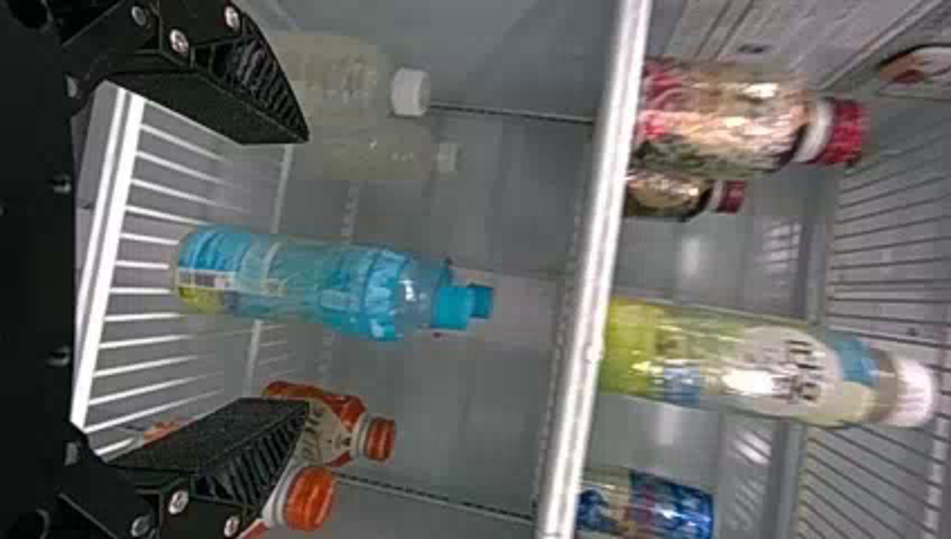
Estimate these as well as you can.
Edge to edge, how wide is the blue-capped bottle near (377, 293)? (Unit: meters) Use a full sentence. To grasp the blue-capped bottle near (377, 293), the gripper must open about 0.054 m.
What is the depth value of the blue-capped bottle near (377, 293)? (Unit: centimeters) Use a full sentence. The distance between the lens and the blue-capped bottle near (377, 293) is 31.4 cm.
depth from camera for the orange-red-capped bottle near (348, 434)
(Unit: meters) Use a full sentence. Along the camera's viewing axis, the orange-red-capped bottle near (348, 434) is 0.442 m out.
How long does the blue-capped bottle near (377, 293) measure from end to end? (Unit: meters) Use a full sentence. End to end, the blue-capped bottle near (377, 293) spans about 0.245 m.
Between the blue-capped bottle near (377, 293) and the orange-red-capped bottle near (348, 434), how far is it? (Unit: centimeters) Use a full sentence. Measured point to point, the orange-red-capped bottle near (348, 434) and the blue-capped bottle near (377, 293) are 19.5 cm apart.
